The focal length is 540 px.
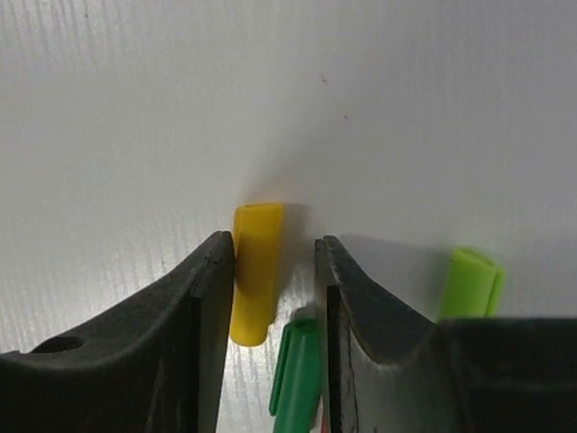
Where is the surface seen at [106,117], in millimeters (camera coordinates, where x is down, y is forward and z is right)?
(-29, 155, -52)

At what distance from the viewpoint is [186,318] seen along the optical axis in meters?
0.093

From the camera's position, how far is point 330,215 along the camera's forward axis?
0.488 ft

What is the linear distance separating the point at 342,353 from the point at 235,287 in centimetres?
7.9

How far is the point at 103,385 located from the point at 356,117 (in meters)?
0.108

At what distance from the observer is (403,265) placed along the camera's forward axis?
5.84 inches

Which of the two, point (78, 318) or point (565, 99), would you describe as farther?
point (78, 318)

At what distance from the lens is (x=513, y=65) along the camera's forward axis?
129 millimetres

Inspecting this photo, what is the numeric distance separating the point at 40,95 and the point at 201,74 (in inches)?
2.00

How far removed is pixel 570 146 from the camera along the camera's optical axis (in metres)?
0.131

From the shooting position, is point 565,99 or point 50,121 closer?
point 565,99

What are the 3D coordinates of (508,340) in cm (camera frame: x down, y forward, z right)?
(0.8, 3.5, 1.4)

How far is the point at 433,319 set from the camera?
0.151 meters

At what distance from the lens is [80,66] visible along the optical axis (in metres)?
0.152

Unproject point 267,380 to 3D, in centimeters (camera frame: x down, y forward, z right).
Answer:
(4.9, 16.7, -0.6)

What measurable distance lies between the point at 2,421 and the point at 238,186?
0.117m

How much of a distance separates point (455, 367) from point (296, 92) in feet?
0.374

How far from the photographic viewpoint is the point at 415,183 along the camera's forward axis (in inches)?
5.57

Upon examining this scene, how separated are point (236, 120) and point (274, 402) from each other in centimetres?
8.3

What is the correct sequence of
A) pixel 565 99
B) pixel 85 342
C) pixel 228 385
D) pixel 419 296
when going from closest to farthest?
pixel 85 342 → pixel 565 99 → pixel 419 296 → pixel 228 385

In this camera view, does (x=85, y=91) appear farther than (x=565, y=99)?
Yes

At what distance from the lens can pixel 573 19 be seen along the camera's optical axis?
0.404ft

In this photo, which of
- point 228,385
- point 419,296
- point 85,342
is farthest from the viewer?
point 228,385
